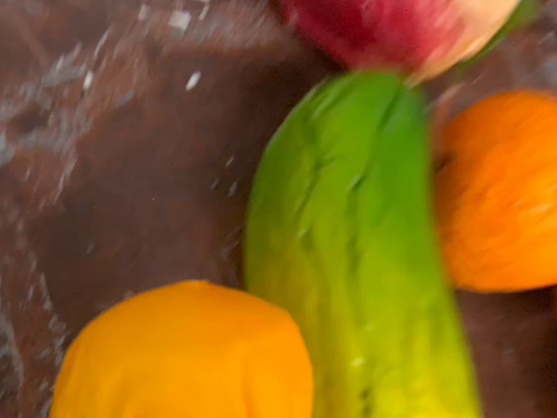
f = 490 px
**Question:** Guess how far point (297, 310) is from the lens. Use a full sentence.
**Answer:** The distance between the lens and point (297, 310) is 11.3cm.

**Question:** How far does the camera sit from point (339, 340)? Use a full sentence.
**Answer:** The distance from the camera to point (339, 340) comes out to 10.9cm.

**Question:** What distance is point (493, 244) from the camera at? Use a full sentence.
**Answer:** Along the camera's viewing axis, point (493, 244) is 13.8cm out.

